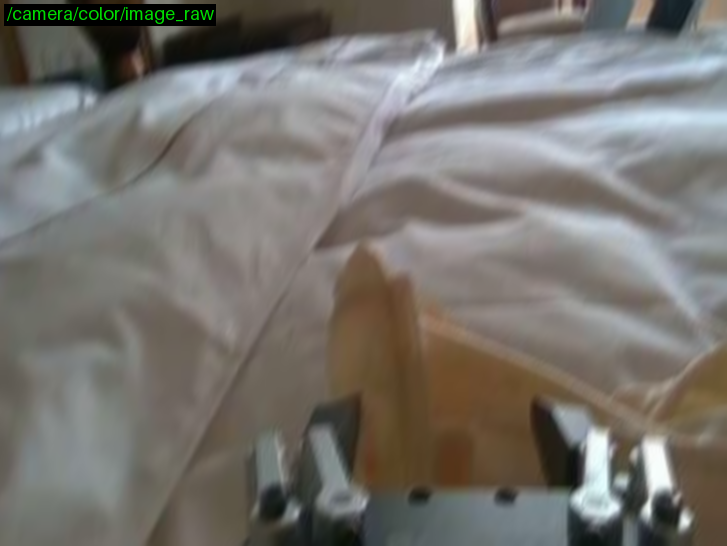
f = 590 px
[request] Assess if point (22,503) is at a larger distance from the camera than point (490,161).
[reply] No.
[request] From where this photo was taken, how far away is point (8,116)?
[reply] 40.6 in.
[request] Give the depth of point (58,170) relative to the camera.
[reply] 21.6 in.
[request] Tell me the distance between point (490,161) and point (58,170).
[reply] 15.3 in.
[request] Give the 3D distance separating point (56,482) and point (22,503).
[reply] 0.5 in.
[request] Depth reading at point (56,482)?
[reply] 9.8 in.
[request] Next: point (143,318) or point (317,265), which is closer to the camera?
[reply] Point (143,318).
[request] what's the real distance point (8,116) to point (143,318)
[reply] 34.6 in.
